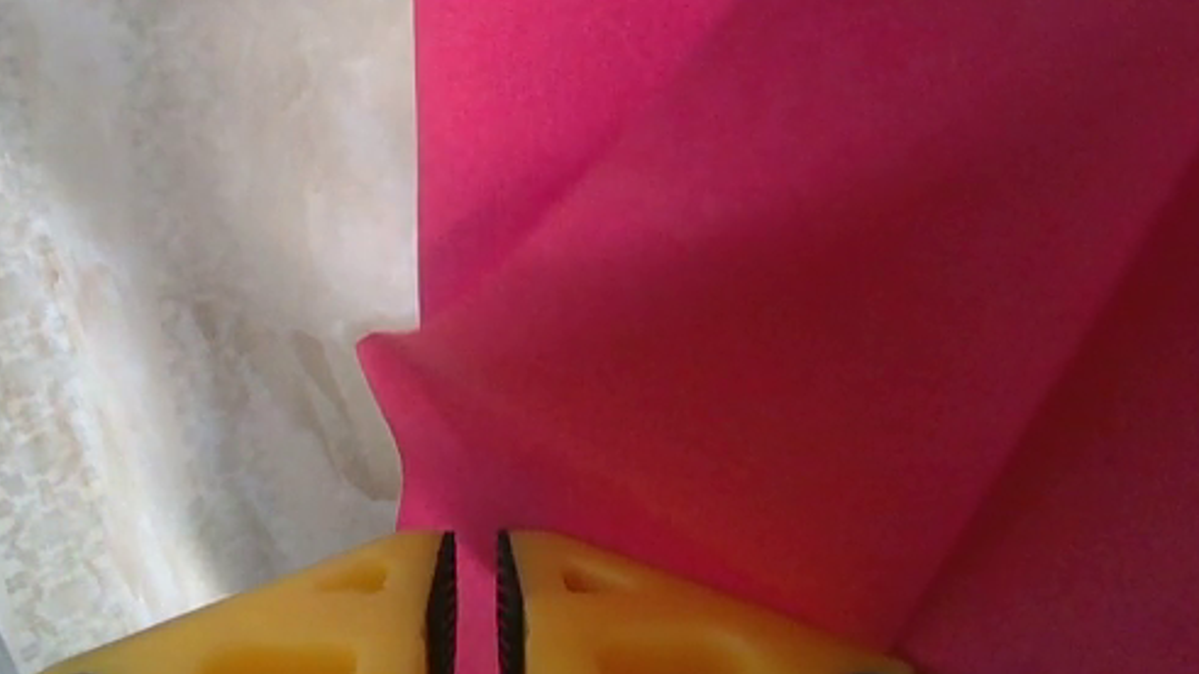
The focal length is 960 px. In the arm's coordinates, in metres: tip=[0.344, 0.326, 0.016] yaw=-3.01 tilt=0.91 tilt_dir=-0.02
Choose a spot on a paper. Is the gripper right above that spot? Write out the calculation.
Paper: at (792, 106)
Going straight down, the gripper lands at: (511, 559)
Gap right in the image ≈ 0.025 m
Gap up in the image ≈ 0.049 m
Image right, in the arm's axes = (cos(yaw), sin(yaw)) = (cos(-3.01), sin(-3.01)) = (-0.991, -0.131)
Image up, in the arm's axes = (-sin(yaw), cos(yaw)) = (0.131, -0.991)
Move = gap right × image right + gap up × image up = 0.025 × (-0.991, -0.131) + 0.049 × (0.131, -0.991) = (-0.018, -0.052) m
Target = tip + move = (0.344, 0.326) + (-0.018, -0.052) = (0.326, 0.274) m
Length of the move = √((-0.018)² + (-0.052)²) = 0.055 m
Lined up (within 0.02 m)? 0.055 ≥ 0.02, so no
